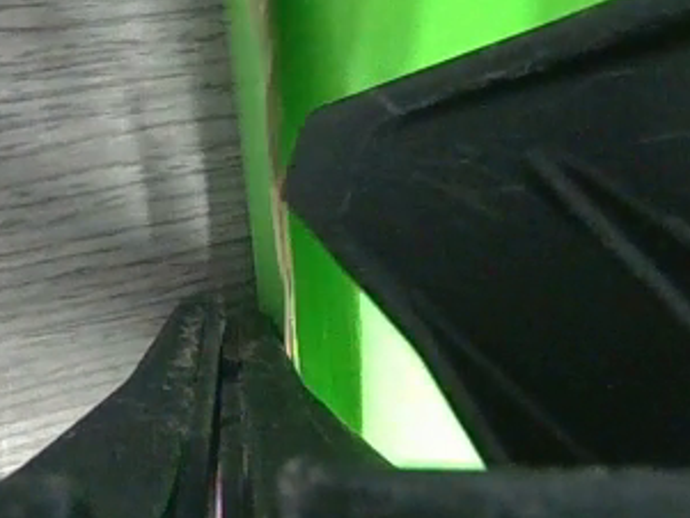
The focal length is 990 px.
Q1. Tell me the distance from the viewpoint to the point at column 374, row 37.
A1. 142 mm

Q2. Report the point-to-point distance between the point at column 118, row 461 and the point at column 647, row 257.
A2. 46 mm

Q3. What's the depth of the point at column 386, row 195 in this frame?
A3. 99 mm

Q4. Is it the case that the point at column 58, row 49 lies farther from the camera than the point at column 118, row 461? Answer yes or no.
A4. Yes

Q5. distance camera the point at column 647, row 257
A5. 79 mm

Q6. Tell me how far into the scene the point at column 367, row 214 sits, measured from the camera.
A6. 101 mm

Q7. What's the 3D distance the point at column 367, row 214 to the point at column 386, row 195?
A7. 3 mm

